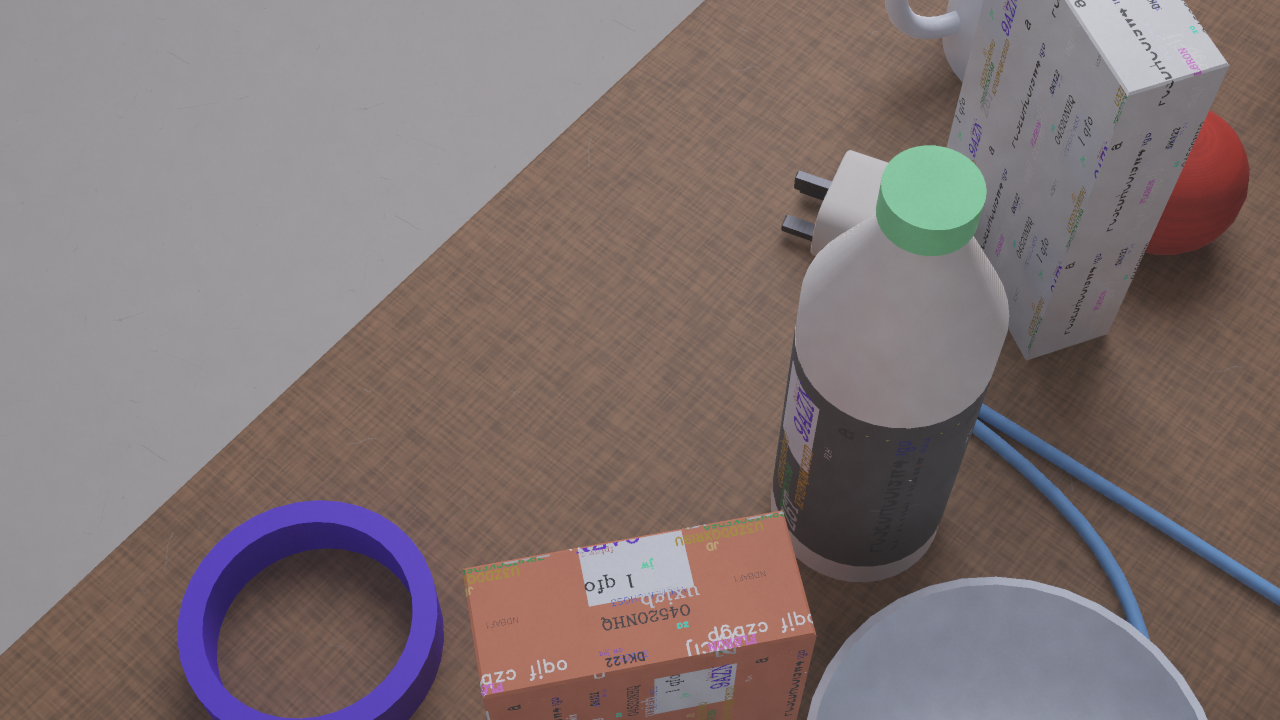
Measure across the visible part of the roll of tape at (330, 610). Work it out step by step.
Actual span ≈ 9.5 cm
Edge pixels: (180, 610), (440, 610)
Apparent span = 440 - 180 = 260 px
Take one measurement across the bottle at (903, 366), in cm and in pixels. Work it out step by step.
Actual span ≈ 6.4 cm
Edge pixels: (795, 329), (984, 395)
Apparent span = √((984 - 795)² + (395 - 329)²) = 200 px
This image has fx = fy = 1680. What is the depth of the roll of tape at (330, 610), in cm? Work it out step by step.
Depth = focal length · actual span / apparent span = 1680 · 9.5 / 260 = 61.4 cm
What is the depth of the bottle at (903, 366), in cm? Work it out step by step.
Depth = focal length · actual span / apparent span = 1680 · 6.4 / 200 = 53.8 cm
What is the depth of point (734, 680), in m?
0.476
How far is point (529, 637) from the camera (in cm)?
45.7
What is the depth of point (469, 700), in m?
0.618
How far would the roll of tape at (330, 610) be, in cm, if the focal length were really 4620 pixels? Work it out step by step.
Depth = focal length · actual span / apparent span = 4620 · 9.5 / 260 = 168.8 cm
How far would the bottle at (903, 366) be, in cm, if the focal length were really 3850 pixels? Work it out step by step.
Depth = focal length · actual span / apparent span = 3850 · 6.4 / 200 = 123.2 cm
